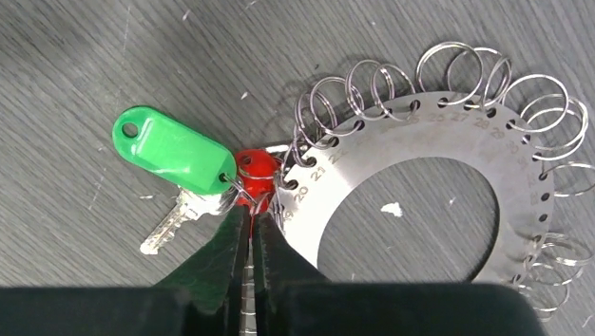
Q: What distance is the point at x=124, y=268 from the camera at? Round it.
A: Around 0.17 meters.
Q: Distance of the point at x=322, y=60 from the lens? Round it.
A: Around 0.15 meters.
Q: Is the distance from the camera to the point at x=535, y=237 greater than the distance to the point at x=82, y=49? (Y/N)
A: Y.
